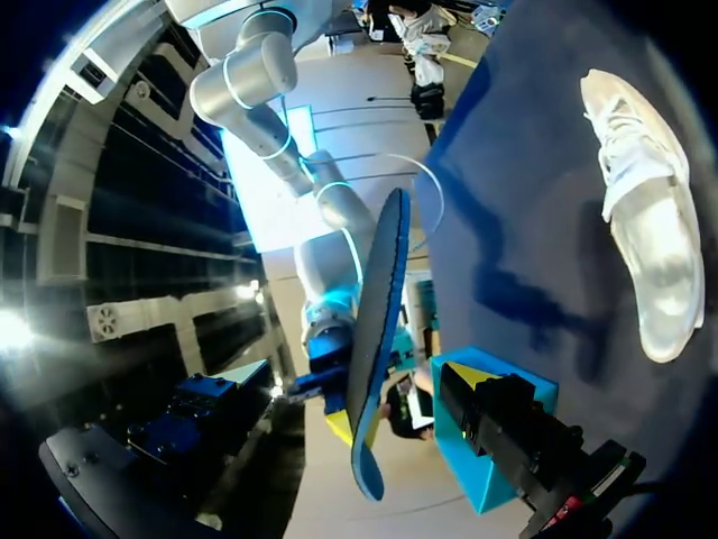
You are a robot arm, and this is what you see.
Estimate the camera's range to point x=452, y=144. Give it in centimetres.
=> 54.2 centimetres.
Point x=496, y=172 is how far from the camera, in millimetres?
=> 394 millimetres.
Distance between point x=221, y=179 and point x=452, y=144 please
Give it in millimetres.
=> 6105 millimetres.
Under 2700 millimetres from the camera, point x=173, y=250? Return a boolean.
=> False
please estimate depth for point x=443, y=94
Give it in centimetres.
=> 164.1 centimetres.
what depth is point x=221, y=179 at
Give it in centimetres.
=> 495.1 centimetres.
